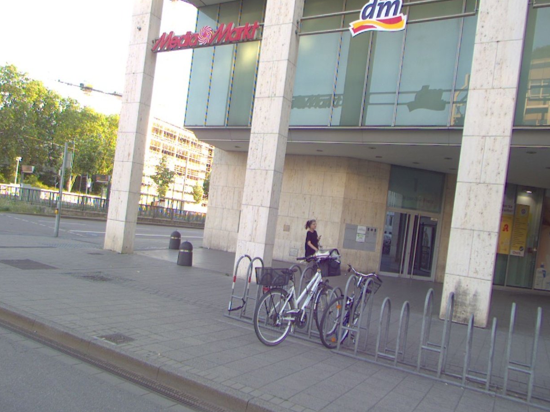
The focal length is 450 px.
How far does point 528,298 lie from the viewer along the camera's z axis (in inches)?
645

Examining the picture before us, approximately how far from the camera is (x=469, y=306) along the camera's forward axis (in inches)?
355

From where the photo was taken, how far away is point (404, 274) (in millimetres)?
17566

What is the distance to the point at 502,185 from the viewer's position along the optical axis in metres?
9.00

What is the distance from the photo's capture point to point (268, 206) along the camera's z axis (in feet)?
37.4

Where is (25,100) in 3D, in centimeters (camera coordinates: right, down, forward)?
(-4376, -1787, 7611)

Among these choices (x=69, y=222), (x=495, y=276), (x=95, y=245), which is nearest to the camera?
(x=495, y=276)

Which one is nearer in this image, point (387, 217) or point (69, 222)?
point (387, 217)

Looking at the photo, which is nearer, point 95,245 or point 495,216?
point 495,216

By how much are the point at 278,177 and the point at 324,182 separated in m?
6.09

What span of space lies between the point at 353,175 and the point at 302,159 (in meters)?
2.14

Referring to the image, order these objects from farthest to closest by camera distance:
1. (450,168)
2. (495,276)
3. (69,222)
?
(69,222) → (450,168) → (495,276)

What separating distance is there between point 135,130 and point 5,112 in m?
69.6

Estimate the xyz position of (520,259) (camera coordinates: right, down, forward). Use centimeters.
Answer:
(1128, 239, 2126)

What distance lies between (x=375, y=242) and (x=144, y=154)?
9077 mm

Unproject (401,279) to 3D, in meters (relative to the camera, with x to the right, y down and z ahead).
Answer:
(4.75, 2.69, 17.11)

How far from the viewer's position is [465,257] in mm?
9167

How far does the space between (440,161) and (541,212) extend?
8.38 m

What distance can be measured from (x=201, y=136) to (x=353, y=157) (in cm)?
580

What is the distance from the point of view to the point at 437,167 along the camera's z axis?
1684cm

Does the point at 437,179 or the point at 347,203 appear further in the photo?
the point at 437,179

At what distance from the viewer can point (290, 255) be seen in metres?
17.7

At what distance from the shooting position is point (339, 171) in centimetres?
1716
